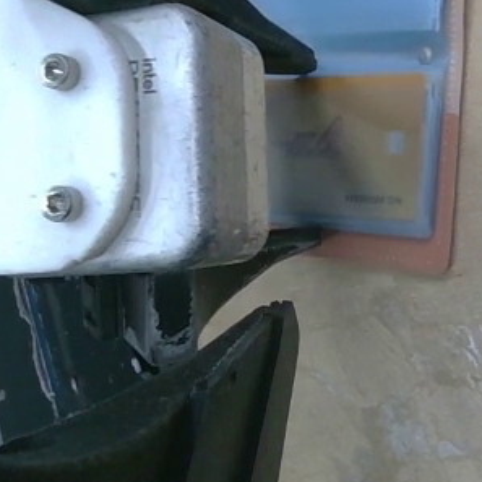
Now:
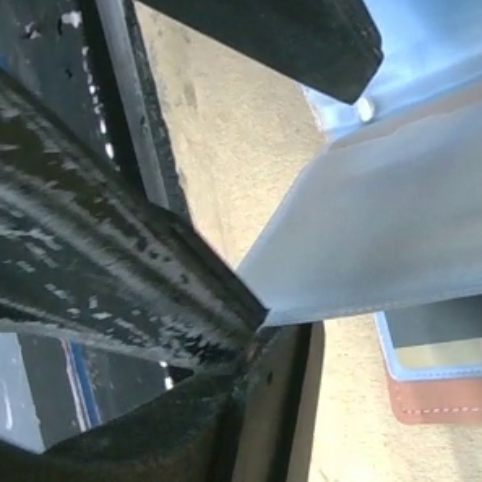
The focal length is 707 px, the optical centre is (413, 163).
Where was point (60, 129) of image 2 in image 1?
moved
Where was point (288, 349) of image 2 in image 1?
on the gripper
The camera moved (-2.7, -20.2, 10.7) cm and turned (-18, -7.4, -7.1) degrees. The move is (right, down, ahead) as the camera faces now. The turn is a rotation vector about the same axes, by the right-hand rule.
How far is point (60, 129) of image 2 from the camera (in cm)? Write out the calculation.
In image 1: it moved, so can't triangulate
Estimated depth ≈ 7.3 cm
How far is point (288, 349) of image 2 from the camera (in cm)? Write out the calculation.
In image 1: it moves with the camera, so can't triangulate
Estimated depth ≈ 11.7 cm
